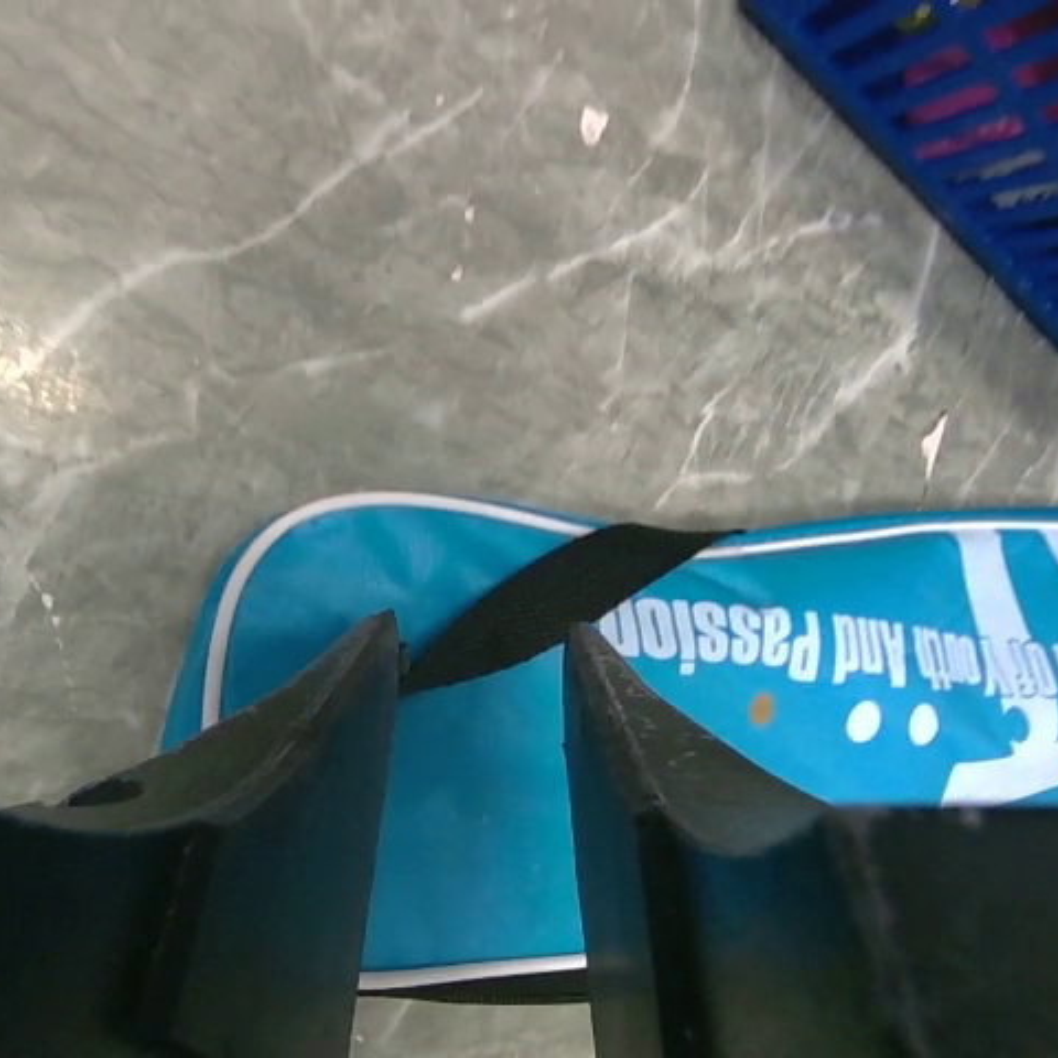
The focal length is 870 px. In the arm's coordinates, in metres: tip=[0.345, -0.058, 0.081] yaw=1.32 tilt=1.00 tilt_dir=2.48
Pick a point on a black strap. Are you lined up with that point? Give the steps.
Black strap: pixel (585, 578)
Going straight down, the gripper lands at: (382, 614)
Offset right in the picture ~ 0.049 m
Offset up in the picture ~ 0.007 m
Picture right, in the arm's axes = (cos(yaw), sin(yaw)) = (cos(1.32), sin(1.32)) = (0.248, 0.969)
Picture up, in the arm's axes = (-sin(yaw), cos(yaw)) = (-0.969, 0.248)
Move = offset right * picture right + offset up * picture up = 0.049 * (0.248, 0.969) + 0.007 * (-0.969, 0.248) = (0.005, 0.049) m
Target = tip + move = (0.345, -0.058) + (0.005, 0.049) = (0.350, -0.009) m
Distance to move = sqrt(0.005**2 + 0.049**2) = 0.049 m
Lined up (within 0.02 m)? 0.049 >= 0.02, so no
